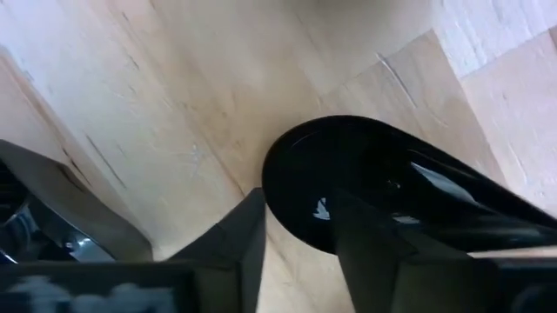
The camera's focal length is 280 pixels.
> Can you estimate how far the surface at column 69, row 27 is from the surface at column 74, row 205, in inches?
2.4 inches.
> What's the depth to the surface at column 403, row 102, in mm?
97 millimeters.
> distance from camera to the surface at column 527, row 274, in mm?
34 millimeters.
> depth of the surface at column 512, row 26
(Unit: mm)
89 millimeters.
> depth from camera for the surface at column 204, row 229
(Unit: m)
0.114 meters.
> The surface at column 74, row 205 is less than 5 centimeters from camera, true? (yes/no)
No.
